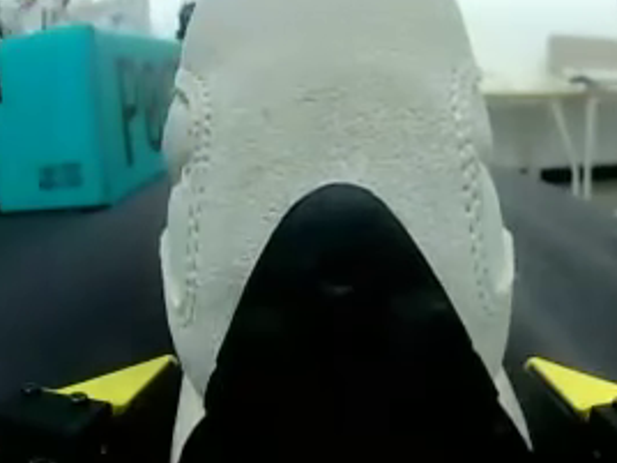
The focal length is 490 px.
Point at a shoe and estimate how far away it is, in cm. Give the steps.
Position in the image: (330, 63)
Edge pixels: (171, 186), (486, 164)
Apparent span = √((486 - 171)² + (186 - 164)²) = 316 px
True span ≈ 6.6 cm
Distance from the camera = focal length · true span / apparent span = 490 · 6.6 / 316 = 10.2 cm
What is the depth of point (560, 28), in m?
3.143
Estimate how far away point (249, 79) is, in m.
0.096
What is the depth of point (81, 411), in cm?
6.8
